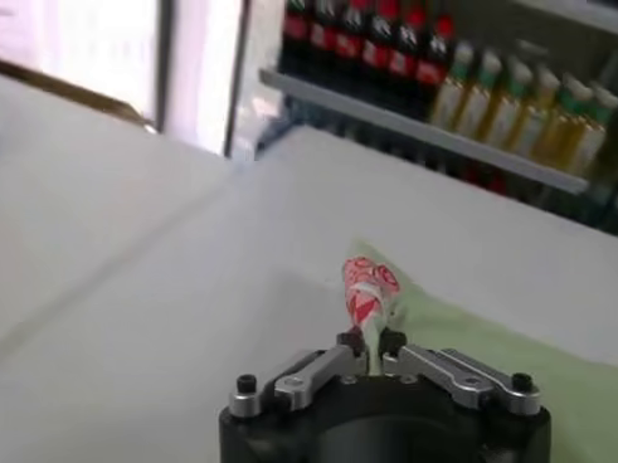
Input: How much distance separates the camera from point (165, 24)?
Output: 174.4 centimetres
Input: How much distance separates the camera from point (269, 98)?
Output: 154.0 centimetres
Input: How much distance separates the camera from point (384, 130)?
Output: 126.0 centimetres
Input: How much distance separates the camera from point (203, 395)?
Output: 21.4 centimetres
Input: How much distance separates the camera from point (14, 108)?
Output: 42.7 centimetres
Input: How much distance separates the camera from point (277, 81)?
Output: 110.2 centimetres
